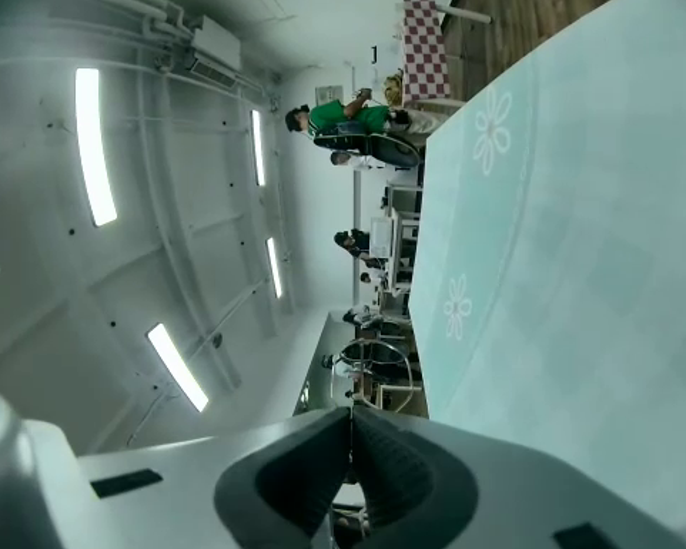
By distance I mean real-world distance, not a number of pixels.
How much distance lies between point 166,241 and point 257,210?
6.598ft

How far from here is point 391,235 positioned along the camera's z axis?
2310 millimetres

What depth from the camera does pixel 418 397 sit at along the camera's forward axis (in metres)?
3.223

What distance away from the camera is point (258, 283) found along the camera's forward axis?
4154 millimetres

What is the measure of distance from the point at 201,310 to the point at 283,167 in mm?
3252

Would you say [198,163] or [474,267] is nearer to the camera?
[474,267]

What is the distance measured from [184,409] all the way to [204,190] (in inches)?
131.68

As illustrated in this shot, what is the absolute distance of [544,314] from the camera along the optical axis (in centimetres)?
18.7

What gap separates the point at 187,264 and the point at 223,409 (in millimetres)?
2501

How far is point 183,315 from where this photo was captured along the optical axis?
2.720 metres

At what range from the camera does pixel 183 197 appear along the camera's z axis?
2.573 m

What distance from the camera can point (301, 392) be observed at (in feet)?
11.908

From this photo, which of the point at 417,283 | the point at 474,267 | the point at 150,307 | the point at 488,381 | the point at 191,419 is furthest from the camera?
the point at 191,419

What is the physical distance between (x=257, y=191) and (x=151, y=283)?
8.154 feet

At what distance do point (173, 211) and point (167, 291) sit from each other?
1053mm

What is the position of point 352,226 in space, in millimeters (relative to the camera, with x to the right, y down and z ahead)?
(216, -1075, 4763)

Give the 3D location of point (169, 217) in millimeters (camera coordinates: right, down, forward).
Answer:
(-2221, -794, 2358)

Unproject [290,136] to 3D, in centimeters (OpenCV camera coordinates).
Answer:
(-107.3, -284.3, 407.1)

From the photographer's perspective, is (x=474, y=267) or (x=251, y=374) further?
(x=251, y=374)

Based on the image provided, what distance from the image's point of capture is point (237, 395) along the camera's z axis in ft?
10.921

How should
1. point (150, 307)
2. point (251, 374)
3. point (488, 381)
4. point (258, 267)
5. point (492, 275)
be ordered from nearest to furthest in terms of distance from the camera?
point (488, 381) < point (492, 275) < point (150, 307) < point (251, 374) < point (258, 267)

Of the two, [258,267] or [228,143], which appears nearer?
[228,143]

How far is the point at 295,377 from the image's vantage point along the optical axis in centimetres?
390.0
